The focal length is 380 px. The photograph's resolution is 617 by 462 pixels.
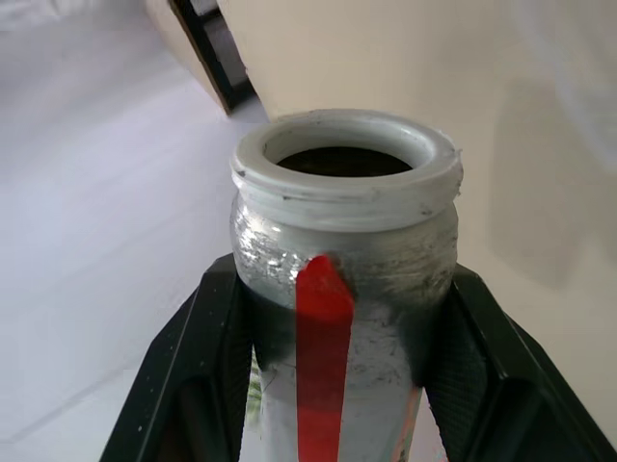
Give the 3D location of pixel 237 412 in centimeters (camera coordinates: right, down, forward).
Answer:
(-1.4, 3.5, 7.3)

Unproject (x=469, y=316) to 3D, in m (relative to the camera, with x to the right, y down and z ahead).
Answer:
(0.028, 0.015, 0.066)

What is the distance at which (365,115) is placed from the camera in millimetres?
75

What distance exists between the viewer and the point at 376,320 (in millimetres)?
64

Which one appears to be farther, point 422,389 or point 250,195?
point 422,389

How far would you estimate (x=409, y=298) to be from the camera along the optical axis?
6.4 cm

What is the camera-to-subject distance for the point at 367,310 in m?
0.063

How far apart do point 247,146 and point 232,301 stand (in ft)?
0.093

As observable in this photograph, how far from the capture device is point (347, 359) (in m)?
0.068

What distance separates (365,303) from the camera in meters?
0.062

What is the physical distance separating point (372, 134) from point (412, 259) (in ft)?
0.089

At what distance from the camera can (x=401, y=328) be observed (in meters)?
0.066

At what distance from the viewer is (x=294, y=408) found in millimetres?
80

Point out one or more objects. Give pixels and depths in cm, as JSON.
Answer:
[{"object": "red strip", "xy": [323, 319], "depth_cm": 6.3}]

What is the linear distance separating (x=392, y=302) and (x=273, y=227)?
2.3cm

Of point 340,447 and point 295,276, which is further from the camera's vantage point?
point 340,447

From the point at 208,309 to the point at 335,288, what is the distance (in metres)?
0.024
